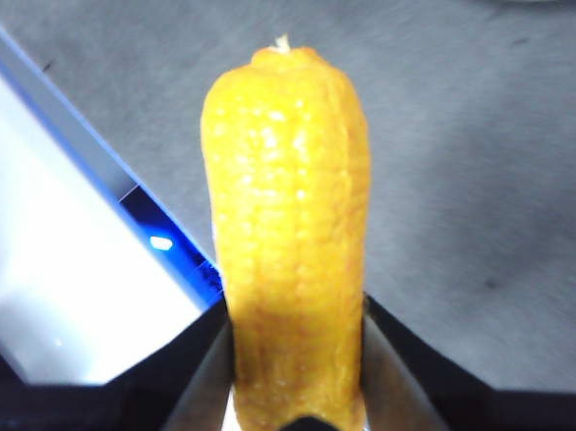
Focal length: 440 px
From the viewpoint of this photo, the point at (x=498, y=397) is 2.3 inches away.
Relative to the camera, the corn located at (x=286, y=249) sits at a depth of 3.8 inches.
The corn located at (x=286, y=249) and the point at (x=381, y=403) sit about 1.7 inches from each other.
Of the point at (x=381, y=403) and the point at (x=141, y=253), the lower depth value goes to the point at (x=381, y=403).
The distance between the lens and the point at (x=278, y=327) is 4.1 inches.
